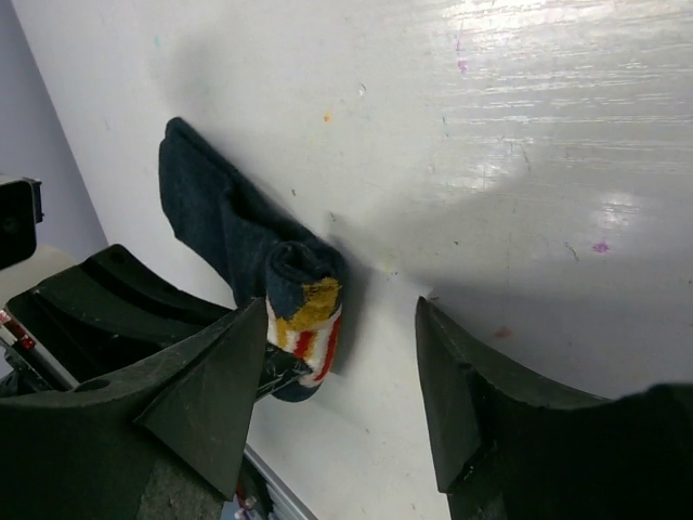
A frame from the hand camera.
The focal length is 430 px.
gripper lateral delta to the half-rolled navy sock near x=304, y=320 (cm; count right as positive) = -1.4
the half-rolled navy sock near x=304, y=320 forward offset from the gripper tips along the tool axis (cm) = 0.7
